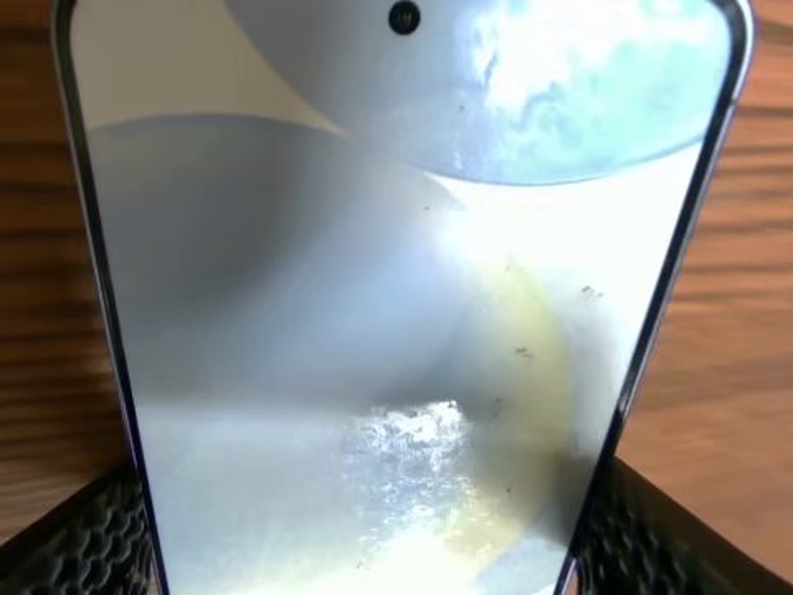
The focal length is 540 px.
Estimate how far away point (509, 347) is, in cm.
7.2
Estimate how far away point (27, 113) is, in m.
0.07
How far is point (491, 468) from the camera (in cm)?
8.3
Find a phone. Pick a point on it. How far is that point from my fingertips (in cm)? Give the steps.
Where the fingertips would meet: pixel (339, 488), depth ≈ 9.5 cm
Phone: pixel (394, 179), depth ≈ 6.1 cm
Forward = object depth − fingertip depth = 6.1 − 9.5 = -3.4 cm
Right of the fingertips ≈ 0.6 cm
Down from the fingertips ≈ -4.7 cm
Straight-line distance = √(forward² + right² + down²) = √((-3.4)² + 0.6² + (-4.7)²) = 5.8 cm
